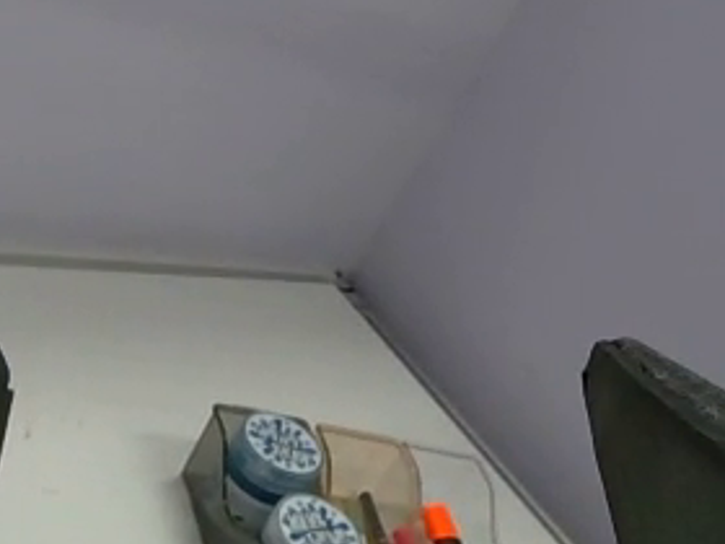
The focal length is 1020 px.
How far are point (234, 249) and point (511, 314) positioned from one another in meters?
0.287

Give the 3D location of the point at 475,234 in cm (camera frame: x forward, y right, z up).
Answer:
(105.7, 11.6, 3.9)

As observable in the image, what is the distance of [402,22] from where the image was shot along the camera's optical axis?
0.949m

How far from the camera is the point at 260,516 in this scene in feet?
2.184

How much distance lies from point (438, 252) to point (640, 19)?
1.036ft

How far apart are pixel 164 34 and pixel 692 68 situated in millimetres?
459

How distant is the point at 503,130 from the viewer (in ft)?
3.390

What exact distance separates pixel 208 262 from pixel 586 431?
39.9 cm

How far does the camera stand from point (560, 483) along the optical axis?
0.981 meters

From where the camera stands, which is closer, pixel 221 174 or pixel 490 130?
pixel 221 174

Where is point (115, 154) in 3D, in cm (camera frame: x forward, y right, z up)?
(85.8, -21.1, 10.1)

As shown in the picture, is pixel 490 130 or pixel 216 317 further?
pixel 490 130

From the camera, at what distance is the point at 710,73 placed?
34.79 inches

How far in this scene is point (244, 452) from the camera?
0.676m

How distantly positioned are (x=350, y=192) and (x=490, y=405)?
0.863 ft

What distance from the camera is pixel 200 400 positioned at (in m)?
0.811

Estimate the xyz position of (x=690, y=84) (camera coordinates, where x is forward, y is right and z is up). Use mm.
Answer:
(897, 289, 166)

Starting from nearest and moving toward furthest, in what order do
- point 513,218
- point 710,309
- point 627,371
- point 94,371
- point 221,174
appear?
1. point 627,371
2. point 94,371
3. point 710,309
4. point 221,174
5. point 513,218

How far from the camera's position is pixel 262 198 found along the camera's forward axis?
3.285 ft

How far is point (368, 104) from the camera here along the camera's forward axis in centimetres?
99.9

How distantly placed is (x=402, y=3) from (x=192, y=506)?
0.494m

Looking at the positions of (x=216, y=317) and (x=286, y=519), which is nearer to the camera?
(x=286, y=519)

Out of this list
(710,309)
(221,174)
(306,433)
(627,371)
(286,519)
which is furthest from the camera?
(221,174)
